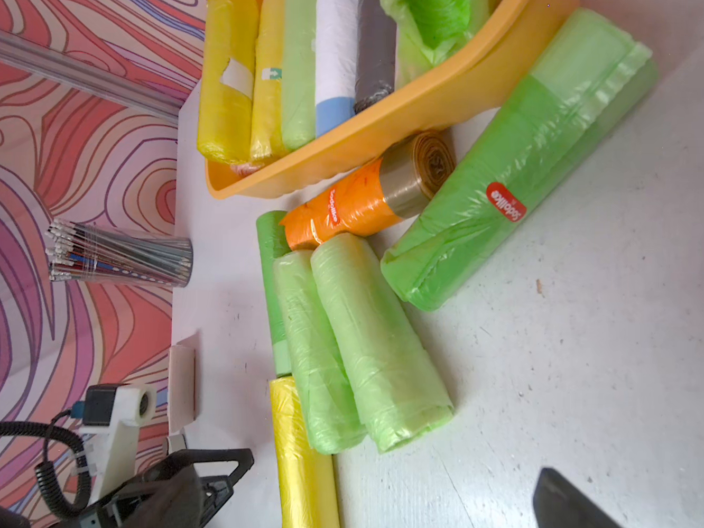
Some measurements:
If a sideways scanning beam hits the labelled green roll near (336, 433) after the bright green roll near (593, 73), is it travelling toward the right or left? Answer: left
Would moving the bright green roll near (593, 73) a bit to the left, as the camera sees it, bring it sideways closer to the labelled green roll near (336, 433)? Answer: yes
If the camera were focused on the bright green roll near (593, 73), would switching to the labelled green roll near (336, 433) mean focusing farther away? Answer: yes
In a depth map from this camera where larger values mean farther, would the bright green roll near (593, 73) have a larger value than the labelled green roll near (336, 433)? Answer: no
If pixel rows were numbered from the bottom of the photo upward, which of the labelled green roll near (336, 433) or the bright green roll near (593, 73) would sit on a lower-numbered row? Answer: the labelled green roll
